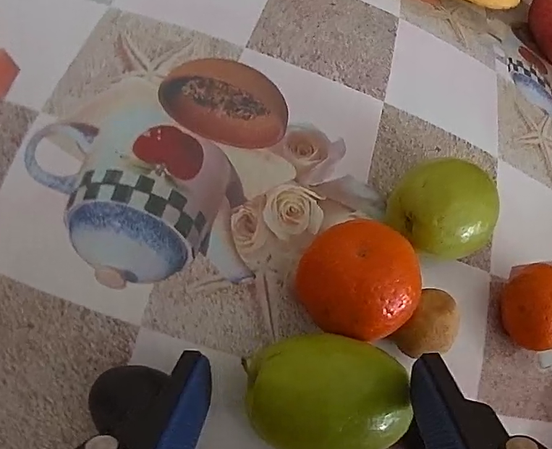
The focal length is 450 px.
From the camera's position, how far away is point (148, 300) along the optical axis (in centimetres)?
14.1

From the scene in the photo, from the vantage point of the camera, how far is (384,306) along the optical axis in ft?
0.425

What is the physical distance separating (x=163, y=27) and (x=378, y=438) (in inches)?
7.02

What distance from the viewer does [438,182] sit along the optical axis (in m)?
0.147

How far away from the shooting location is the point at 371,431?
0.367 feet

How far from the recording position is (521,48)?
0.251m

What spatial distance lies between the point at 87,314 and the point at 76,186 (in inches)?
1.78

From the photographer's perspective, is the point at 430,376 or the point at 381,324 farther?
the point at 381,324

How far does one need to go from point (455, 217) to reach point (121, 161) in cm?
12.0

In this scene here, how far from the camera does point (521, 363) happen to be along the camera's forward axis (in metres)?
0.169

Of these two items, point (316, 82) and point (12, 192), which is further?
point (316, 82)

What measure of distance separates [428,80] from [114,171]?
0.506 ft

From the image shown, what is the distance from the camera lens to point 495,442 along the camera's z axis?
2.93 inches

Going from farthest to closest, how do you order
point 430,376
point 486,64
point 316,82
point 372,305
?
point 486,64
point 316,82
point 372,305
point 430,376

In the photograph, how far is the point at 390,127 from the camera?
19.0 cm

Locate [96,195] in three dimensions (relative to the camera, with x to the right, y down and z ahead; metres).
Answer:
(-0.063, -0.011, 0.147)

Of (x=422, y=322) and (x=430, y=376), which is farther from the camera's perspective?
(x=422, y=322)

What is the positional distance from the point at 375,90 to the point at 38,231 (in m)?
0.152

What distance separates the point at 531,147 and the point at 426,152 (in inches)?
3.05

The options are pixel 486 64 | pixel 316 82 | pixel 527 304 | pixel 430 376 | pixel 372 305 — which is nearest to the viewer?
pixel 430 376

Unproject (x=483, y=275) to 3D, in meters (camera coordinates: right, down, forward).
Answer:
(0.091, 0.022, 0.179)

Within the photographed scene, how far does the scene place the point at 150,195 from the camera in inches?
5.99

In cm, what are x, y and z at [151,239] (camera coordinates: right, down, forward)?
(-4.3, 0.5, 14.8)
